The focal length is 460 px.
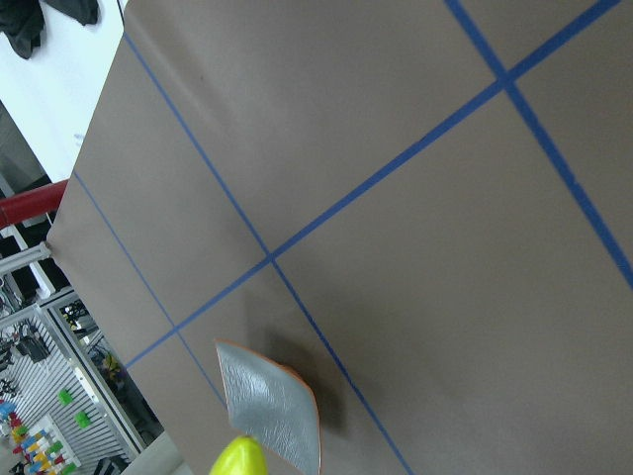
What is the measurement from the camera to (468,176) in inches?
17.40

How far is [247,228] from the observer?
684 millimetres

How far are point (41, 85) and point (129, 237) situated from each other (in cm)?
52.9

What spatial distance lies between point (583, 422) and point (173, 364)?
842 millimetres

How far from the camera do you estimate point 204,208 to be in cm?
73.3

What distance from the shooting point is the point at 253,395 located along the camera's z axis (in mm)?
777

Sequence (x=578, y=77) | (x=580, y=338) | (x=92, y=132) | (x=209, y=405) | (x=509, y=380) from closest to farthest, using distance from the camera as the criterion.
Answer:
(x=578, y=77), (x=580, y=338), (x=509, y=380), (x=92, y=132), (x=209, y=405)

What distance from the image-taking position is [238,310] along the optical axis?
787 mm

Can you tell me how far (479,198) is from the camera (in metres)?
0.444

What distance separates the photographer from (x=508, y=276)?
0.456 m

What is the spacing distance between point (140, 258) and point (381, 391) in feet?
1.872

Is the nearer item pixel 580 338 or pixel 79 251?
pixel 580 338

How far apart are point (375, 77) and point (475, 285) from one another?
0.787 ft

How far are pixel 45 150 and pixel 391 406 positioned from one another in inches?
46.42

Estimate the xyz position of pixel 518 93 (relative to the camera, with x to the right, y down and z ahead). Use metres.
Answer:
(0.171, -0.121, 0.386)

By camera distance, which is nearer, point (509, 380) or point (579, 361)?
point (579, 361)

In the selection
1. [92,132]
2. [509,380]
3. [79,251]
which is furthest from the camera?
[79,251]

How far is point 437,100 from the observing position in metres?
0.432

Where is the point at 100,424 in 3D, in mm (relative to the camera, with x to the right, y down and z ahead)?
(-854, 743, 1796)

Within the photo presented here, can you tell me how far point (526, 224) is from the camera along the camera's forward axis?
1.394ft

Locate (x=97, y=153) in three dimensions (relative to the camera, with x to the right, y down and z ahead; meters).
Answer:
(-0.423, -0.158, 0.879)

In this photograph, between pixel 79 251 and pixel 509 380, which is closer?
pixel 509 380

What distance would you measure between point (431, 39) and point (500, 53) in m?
0.064
